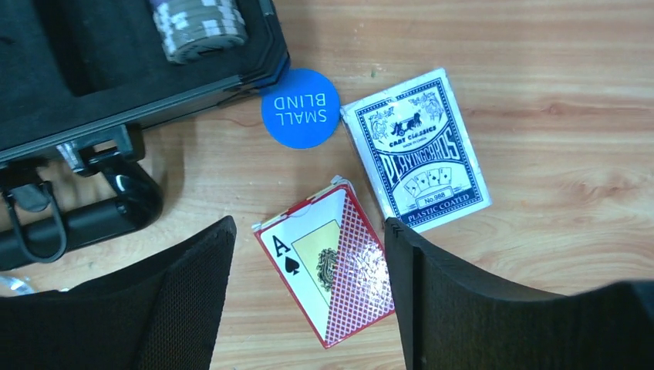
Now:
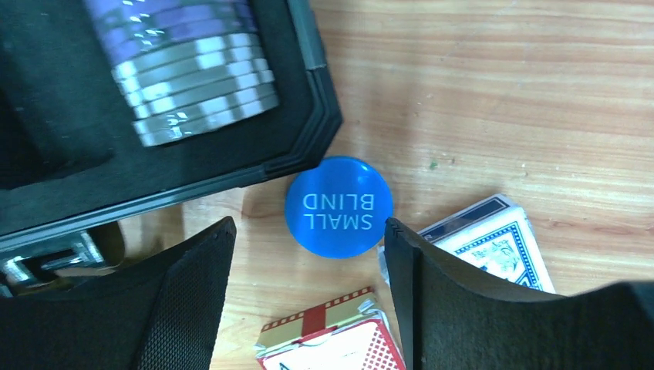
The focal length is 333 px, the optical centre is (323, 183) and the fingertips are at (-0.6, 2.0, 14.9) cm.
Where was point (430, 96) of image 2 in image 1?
[362, 25]
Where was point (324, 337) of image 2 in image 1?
[306, 207]
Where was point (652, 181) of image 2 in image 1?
[534, 73]
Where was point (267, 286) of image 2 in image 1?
[261, 185]
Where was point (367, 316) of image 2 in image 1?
[337, 184]
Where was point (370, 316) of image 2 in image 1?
[340, 183]
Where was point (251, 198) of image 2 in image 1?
[242, 112]
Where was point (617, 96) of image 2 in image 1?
[490, 14]
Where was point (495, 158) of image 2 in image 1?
[416, 65]
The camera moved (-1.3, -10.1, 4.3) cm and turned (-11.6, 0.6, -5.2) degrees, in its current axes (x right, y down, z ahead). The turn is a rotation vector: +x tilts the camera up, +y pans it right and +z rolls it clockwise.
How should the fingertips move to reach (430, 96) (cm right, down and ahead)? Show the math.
Same point in image 1: (362, 25)
Lens distortion: small
Corrected for the turn = (362, 25) rotated by (11.6, -0.6, 5.2) degrees = (383, -62)
Shift in y = -62 - 96 = -158 px
Pixels from centre = -62 - 183 = -245 px
Depth = (focal length * move down - pixels from centre * move ahead) / shift = (333 * (-10.1) - (-245) * 4.3) / (-158) = (-3363.3 - (-1053.5)) / (-158) = -2309.8 / (-158) = 14.6 cm
Right of the camera = (x - centre x) * depth / focal length = (430 - 323) * 14.6 / 333 = 4.7 cm
Down from the camera = (y - centre y) * depth / focal length = (96 - 183) * 14.6 / 333 = -3.8 cm
Offset = (right, down, depth) - fingertips = (4.7, -3.8, 14.6) - (-0.6, 2.0, 14.9) = (5.3, -5.8, -0.3) cm
Between the fingers? no
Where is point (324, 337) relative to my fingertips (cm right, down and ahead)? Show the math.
Same point in image 1: (306, 207)
Lens distortion: small
Corrected for the turn = (306, 207) rotated by (11.6, -0.6, 5.2) degrees = (303, 138)
Shift in y = 138 - 337 = -199 px
Pixels from centre = 138 - 183 = -45 px
Depth = (focal length * move down - pixels from centre * move ahead) / shift = (333 * (-10.1) - (-45) * 4.3) / (-199) = (-3363.3 - (-193.5)) / (-199) = -3169.8 / (-199) = 15.9 cm
Right of the camera = (x - centre x) * depth / focal length = (324 - 323) * 15.9 / 333 = 0.0 cm
Down from the camera = (y - centre y) * depth / focal length = (337 - 183) * 15.9 / 333 = 7.4 cm
Offset = (right, down, depth) - fingertips = (0.0, 7.4, 15.9) - (-0.6, 2.0, 14.9) = (0.6, 5.4, 1.0) cm
Between the fingers? no
